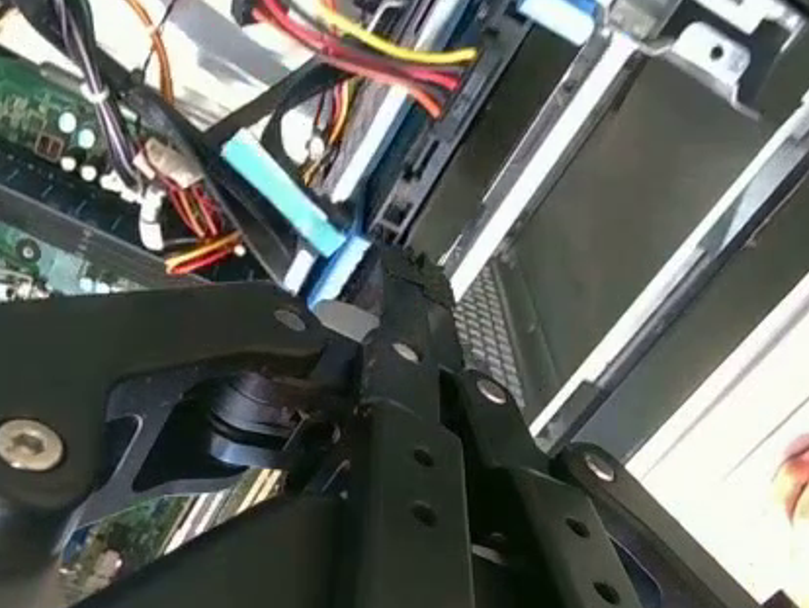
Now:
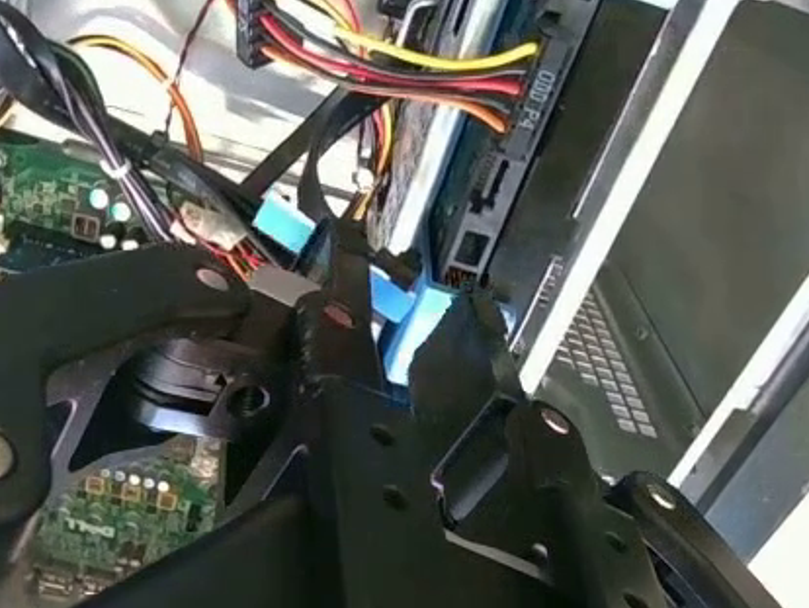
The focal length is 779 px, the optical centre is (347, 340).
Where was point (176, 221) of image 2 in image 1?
[140, 154]
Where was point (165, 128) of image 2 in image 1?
[143, 68]
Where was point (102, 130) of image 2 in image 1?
[90, 57]
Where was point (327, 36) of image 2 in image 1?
[309, 12]
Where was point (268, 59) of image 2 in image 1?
[256, 21]
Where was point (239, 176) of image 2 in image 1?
[202, 126]
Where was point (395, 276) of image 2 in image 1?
[331, 219]
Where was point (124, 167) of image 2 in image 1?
[102, 93]
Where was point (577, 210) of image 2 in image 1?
[486, 195]
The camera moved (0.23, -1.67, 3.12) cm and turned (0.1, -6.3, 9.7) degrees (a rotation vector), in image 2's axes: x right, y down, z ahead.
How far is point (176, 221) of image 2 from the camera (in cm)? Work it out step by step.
Same point in image 1: (140, 154)
Lens distortion: small
With the camera's turn undone = (140, 154) rotated by (-0.1, 6.3, -9.7) degrees = (202, 189)
Disparity in y = 189 - 221 = -32 px
Pixels from centre = 189 - 340 = -151 px
Depth = (focal length * move down - pixels from centre * move ahead) / disparity = (779 * (-1.67) - (-151) * 3.12) / (-32) = (-1300.93 - (-471.12)) / (-32) = -829.81 / (-32) = 25.9 cm
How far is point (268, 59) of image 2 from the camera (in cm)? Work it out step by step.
Same point in image 1: (256, 21)
Lens distortion: small
With the camera's turn undone = (256, 21) rotated by (-0.1, 6.3, -9.7) degrees = (290, 38)
Disparity in x = 290 - 268 = 22 px
Pixels from centre = 290 - 347 = -57 px
Depth = (focal length * move right - pixels from centre * move ahead) / disparity = (779 * 0.23 - (-57) * 3.12) / 22 = (179.17 - (-177.84)) / 22 = 357.01 / 22 = 16.2 cm
